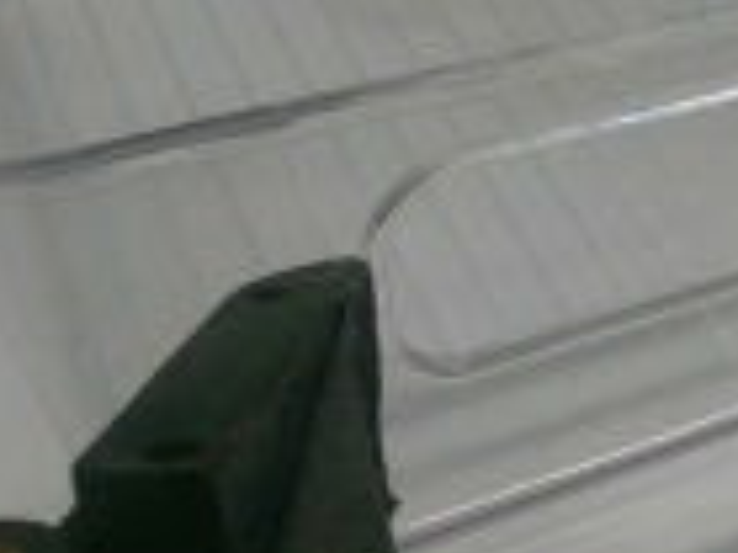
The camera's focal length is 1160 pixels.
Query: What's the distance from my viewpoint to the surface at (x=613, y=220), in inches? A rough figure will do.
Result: roughly 8 inches
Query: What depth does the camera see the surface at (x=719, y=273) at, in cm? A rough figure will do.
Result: roughly 19 centimeters
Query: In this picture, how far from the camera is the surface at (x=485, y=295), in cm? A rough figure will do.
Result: roughly 19 centimeters
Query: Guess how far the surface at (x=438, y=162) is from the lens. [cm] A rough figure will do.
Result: roughly 11 centimeters
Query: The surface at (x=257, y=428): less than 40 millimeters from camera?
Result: no
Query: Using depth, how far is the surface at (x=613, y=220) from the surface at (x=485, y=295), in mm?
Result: roughly 29 millimeters
